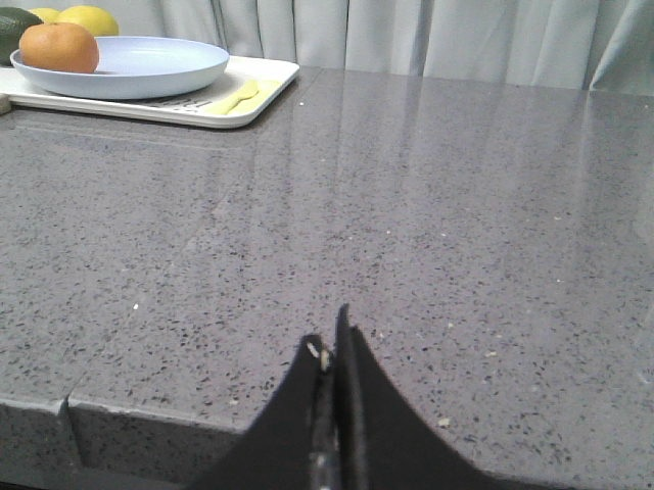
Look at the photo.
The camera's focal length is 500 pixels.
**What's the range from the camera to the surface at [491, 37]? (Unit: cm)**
about 68.1 centimetres

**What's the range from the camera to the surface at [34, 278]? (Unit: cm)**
about 25.1 centimetres

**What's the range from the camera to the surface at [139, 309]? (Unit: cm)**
about 23.5 centimetres

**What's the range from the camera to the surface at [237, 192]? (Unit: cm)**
about 34.9 centimetres

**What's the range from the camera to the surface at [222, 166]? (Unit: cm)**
about 38.5 centimetres

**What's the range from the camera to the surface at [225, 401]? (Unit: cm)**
about 19.1 centimetres

